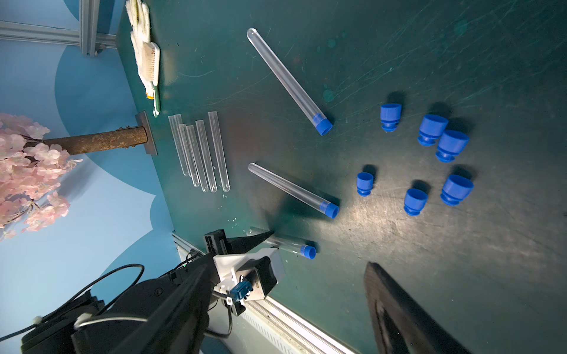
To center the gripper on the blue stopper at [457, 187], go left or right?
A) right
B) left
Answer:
A
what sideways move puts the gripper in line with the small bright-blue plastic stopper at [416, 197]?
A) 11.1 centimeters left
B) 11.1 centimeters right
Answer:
B
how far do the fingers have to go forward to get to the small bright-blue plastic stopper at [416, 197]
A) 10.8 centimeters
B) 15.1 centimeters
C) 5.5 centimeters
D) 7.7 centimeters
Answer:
D
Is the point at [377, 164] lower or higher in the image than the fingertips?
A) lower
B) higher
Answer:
B
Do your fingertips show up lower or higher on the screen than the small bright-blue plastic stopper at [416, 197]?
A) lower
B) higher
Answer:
A
